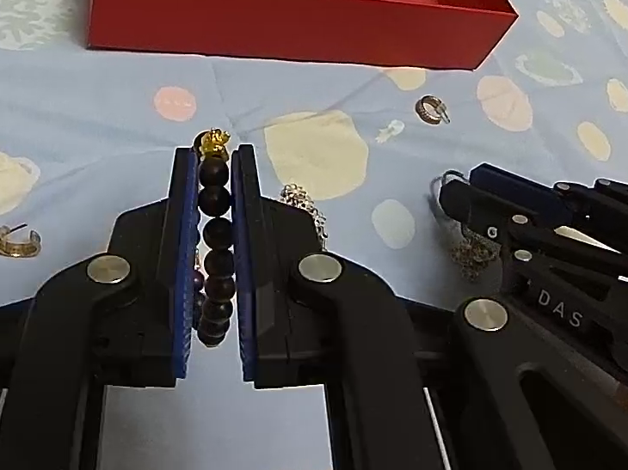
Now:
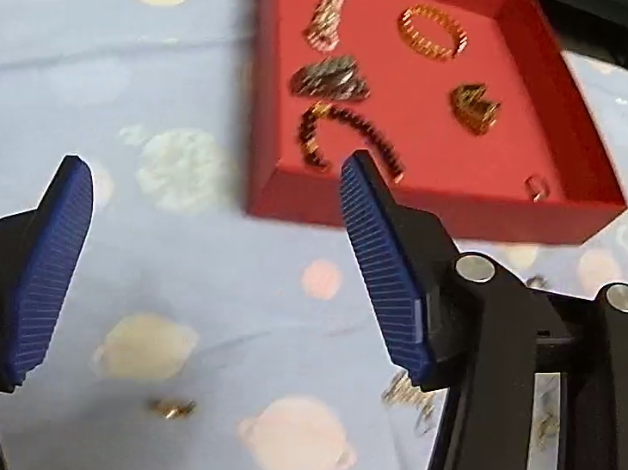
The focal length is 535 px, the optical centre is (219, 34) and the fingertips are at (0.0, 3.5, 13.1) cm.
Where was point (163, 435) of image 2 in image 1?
[8, 274]
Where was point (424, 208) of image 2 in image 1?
[283, 29]
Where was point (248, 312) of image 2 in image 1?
[94, 140]
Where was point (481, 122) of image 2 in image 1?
out of view
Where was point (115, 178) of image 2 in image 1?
out of view
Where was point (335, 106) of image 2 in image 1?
out of view
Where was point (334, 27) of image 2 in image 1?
out of view
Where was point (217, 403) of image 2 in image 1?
[62, 233]
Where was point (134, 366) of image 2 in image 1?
out of view
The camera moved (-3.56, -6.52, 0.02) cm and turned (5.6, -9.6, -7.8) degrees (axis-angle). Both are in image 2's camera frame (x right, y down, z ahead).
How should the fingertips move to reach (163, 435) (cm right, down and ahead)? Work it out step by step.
In image 1: (8, 274)
Lens distortion: too large to triangulate
Estimated depth ≈ 16.6 cm
Right of the camera ≈ -2.2 cm
Down from the camera ≈ 15.8 cm
From the fingertips = (right, down, depth) − fingertips = (-2.2, 15.8, 16.6) − (0.0, 3.5, 13.1) = (-2.2, 12.3, 3.5) cm
Between the fingers? no
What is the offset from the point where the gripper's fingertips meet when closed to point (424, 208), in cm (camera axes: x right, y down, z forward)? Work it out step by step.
In image 1: (283, 29)
Lens distortion: too large to triangulate
Estimated depth ≈ 23.8 cm
Right of the camera ≈ 10.0 cm
Down from the camera ≈ 8.5 cm
From the fingertips = (right, down, depth) − fingertips = (10.0, 8.5, 23.8) − (0.0, 3.5, 13.1) = (10.0, 5.0, 10.7) cm
Between the fingers? no
